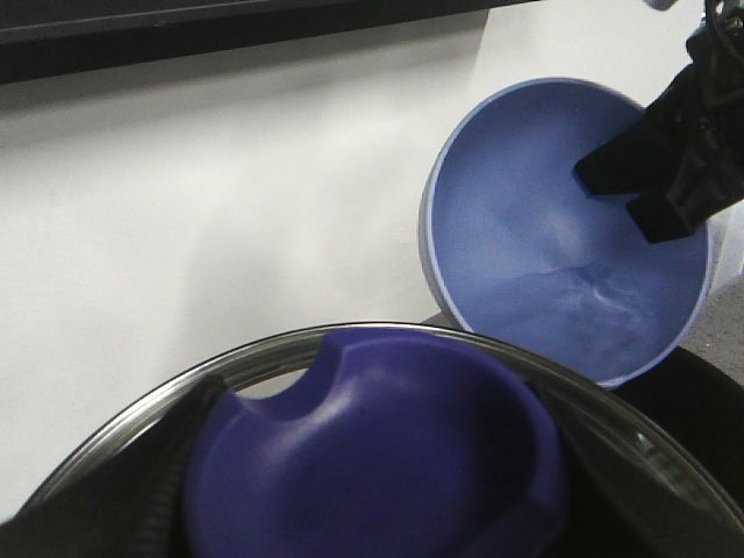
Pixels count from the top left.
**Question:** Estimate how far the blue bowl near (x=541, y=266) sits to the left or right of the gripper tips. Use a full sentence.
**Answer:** Taken left-right from the claw, the blue bowl near (x=541, y=266) is located 0.103 meters right.

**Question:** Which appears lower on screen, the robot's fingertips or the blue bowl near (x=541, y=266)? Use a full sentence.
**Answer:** In the photo, the robot's fingertips appear lower than the blue bowl near (x=541, y=266).

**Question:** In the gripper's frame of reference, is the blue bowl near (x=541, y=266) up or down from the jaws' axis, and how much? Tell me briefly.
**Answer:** Shift 0.054 meters down.

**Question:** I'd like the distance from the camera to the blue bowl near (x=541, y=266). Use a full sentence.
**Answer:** The camera is separated from the blue bowl near (x=541, y=266) by 0.340 meters.

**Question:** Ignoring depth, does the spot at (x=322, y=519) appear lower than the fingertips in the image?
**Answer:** Yes.

